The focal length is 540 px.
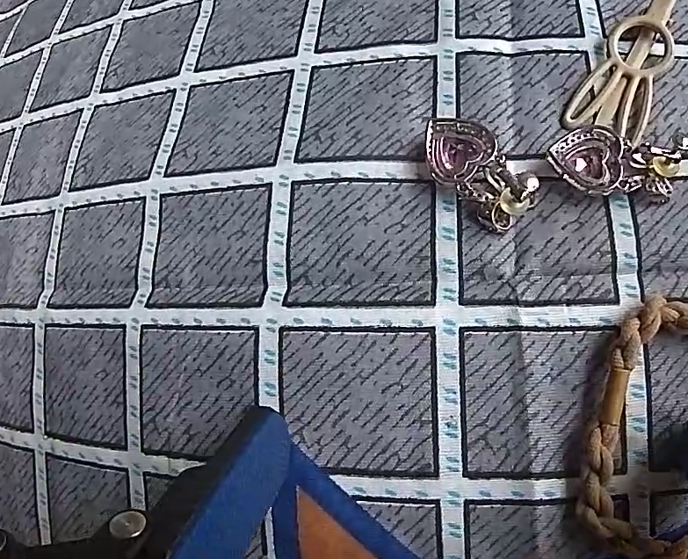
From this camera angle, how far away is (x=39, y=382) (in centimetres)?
15.4

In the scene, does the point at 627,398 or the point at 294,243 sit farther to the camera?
the point at 294,243

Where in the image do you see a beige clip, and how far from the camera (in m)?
[627, 73], 0.122 m

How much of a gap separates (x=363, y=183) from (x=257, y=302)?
41mm

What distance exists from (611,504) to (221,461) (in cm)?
8.0

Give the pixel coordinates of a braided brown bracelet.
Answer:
(662, 420)

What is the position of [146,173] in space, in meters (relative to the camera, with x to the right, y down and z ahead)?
(-0.063, -0.031, 0.159)

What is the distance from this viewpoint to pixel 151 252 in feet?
0.498

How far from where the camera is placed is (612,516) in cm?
9.7

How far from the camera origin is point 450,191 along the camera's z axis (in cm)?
13.1

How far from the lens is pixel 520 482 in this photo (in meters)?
0.109

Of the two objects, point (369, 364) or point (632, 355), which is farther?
point (369, 364)

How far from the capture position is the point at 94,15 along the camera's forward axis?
0.642ft

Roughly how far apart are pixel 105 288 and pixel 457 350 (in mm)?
105

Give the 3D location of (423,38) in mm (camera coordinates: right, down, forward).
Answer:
(20, -70, 145)

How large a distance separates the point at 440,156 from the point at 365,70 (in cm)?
3.8

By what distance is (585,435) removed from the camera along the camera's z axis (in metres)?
0.106

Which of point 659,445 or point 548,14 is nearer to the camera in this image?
point 659,445

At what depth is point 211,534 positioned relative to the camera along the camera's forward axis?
0.282ft
